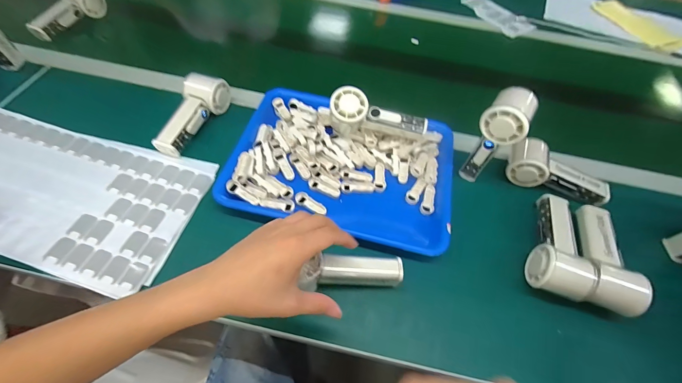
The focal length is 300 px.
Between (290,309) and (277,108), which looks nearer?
(290,309)

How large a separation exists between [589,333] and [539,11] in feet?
2.790

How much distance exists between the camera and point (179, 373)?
622 mm

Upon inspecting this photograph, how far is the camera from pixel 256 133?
0.502 m

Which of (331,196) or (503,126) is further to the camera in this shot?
(331,196)

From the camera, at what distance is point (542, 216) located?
0.456 metres

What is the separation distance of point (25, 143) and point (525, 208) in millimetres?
786

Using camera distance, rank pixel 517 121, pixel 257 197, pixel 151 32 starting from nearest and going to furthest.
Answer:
pixel 517 121 → pixel 257 197 → pixel 151 32

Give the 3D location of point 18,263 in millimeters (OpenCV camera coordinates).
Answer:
(-401, 90, 378)

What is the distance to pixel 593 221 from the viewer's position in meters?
0.435

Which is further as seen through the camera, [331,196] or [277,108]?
[277,108]

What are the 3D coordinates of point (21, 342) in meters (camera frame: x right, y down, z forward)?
(-0.240, 0.114, 0.229)

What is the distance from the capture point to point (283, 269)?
0.261 metres

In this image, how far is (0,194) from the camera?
430 millimetres

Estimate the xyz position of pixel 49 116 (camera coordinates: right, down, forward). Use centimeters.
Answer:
(-56.3, -14.4, 58.7)

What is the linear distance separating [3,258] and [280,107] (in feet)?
1.384

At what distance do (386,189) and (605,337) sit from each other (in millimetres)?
342

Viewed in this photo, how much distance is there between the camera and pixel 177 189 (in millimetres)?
451

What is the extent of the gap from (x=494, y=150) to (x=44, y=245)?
24.22 inches

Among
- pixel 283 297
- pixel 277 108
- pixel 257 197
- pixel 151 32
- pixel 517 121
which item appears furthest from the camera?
pixel 151 32

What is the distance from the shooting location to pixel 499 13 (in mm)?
815

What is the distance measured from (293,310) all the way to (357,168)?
272mm

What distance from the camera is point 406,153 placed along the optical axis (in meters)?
0.493
